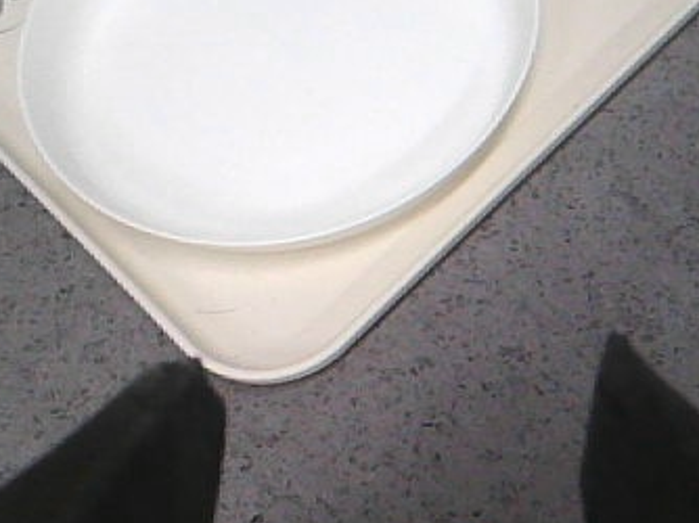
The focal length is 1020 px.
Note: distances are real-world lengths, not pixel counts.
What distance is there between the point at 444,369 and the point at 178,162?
11.9 cm

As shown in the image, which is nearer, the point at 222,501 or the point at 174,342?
the point at 222,501

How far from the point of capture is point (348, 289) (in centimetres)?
32.5

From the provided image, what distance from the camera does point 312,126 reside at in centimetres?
35.4

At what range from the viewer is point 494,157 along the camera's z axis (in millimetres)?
337

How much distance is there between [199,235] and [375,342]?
2.71 inches

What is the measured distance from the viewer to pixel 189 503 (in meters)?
0.114

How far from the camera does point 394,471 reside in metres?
0.297

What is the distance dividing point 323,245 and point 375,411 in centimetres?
5.8

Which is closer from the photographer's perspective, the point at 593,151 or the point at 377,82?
the point at 593,151

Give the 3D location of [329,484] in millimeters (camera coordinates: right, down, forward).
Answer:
(-5, 64, 299)

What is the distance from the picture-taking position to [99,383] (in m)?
0.326

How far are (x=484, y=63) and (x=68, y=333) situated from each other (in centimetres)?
16.6

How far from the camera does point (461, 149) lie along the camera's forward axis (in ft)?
1.103

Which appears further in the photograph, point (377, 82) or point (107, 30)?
point (107, 30)

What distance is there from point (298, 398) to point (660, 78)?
0.163m

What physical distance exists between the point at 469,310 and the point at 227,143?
105 mm

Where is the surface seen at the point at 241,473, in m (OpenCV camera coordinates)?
(-0.031, 0.061, 0.305)

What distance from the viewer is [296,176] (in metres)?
0.345

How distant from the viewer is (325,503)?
0.297 m

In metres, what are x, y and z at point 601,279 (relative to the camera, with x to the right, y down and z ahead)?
(0.078, 0.006, 0.314)

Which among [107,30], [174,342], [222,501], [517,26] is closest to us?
[222,501]

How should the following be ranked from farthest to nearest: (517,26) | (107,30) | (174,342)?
(107,30) > (517,26) > (174,342)
